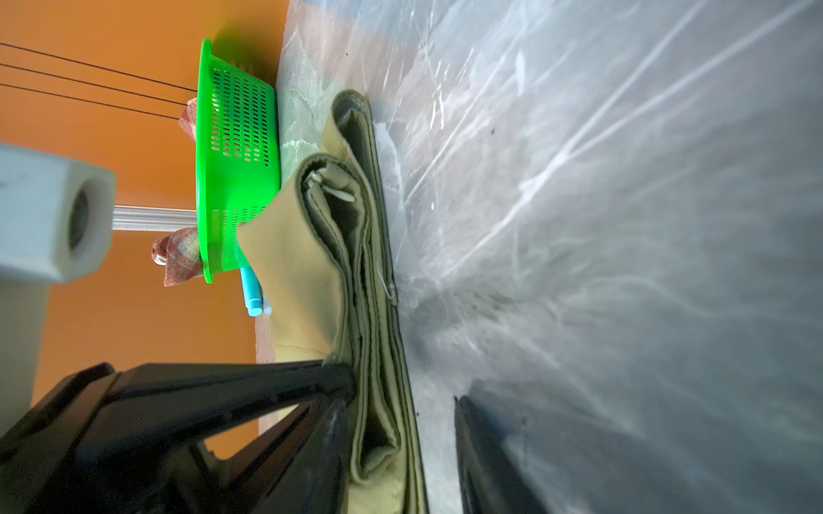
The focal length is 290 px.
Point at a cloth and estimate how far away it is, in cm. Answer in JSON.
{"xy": [175, 250], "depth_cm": 42.9}
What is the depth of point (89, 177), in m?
0.087
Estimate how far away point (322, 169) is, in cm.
13.7
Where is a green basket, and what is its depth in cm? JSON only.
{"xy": [238, 161], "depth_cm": 37.3}
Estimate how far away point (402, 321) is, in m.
0.131
